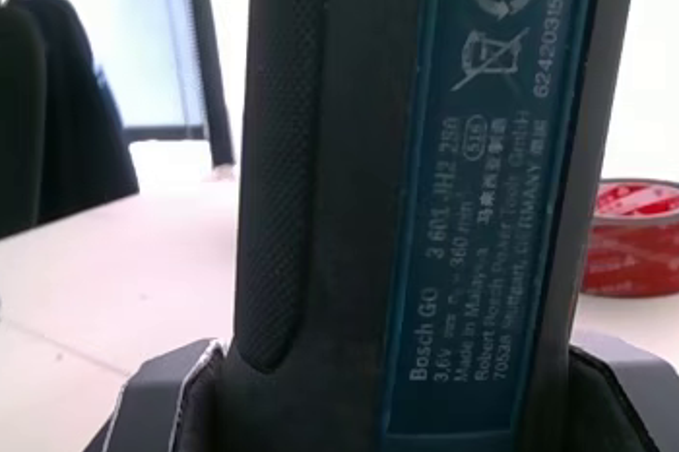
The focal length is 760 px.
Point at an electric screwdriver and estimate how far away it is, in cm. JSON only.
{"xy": [437, 16], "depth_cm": 6.0}
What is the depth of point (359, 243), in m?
0.07
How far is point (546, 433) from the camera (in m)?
0.07
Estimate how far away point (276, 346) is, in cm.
7.2
